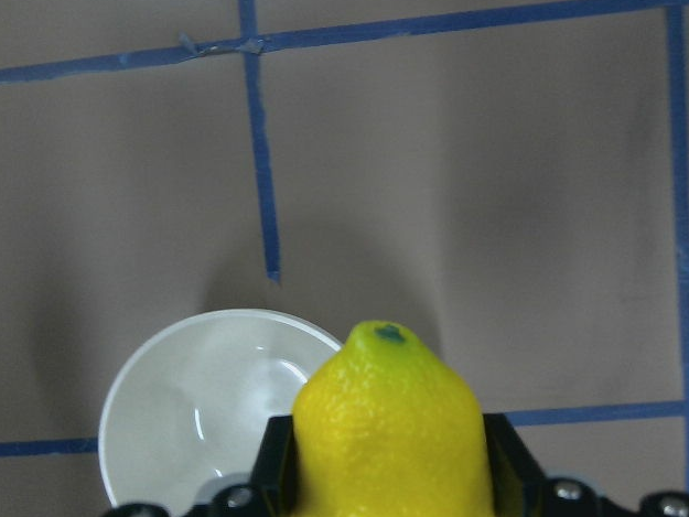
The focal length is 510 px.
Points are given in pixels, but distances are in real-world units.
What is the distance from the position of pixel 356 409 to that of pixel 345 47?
230mm

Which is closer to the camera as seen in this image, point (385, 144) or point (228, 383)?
point (385, 144)

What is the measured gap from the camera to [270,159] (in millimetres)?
308

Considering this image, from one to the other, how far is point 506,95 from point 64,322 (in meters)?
0.309

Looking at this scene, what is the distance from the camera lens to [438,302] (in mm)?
310

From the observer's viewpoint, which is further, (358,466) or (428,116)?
(428,116)

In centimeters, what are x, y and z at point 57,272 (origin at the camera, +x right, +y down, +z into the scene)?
(-18.3, 0.9, 32.8)

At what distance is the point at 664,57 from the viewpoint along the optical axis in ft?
0.927

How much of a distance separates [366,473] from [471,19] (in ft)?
0.849

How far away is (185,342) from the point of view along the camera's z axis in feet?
0.925

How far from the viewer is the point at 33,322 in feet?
1.093

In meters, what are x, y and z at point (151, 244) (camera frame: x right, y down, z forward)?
(-0.121, -0.009, 0.320)

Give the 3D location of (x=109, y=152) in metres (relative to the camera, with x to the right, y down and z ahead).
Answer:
(-0.145, -0.065, 0.315)

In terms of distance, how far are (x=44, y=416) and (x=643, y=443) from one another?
15.10 inches

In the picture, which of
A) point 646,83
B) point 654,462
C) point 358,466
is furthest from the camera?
point 654,462

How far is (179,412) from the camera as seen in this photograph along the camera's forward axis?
31.0 cm

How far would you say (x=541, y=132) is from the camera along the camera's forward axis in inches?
11.53

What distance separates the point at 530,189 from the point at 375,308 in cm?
11.6

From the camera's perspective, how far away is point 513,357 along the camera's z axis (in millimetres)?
310

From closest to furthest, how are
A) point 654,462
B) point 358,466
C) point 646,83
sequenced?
point 358,466, point 646,83, point 654,462

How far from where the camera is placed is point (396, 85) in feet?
0.972

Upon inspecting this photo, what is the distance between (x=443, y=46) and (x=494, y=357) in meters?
0.187

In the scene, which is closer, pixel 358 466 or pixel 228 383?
pixel 358 466
